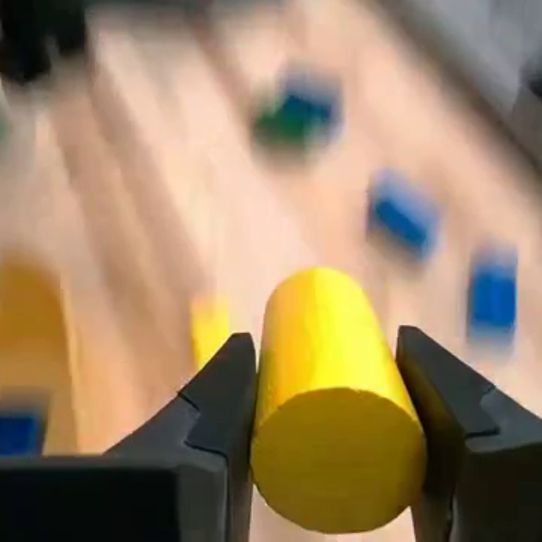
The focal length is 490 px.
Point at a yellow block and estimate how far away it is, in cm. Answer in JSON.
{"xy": [337, 453], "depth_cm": 7.4}
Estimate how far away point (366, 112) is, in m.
0.509
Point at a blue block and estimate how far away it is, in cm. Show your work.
Position in the image: (401, 211)
Edges: (372, 187), (435, 234)
Size in the image = sqrt((435 - 372)^2 + (234 - 187)^2) = 79 px
Real size: about 7.1 cm
Distance = focal length * real size / size in the image = 490 * 7.1 / 79 = 44.0 cm
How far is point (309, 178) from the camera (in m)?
0.470
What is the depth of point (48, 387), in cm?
37.0
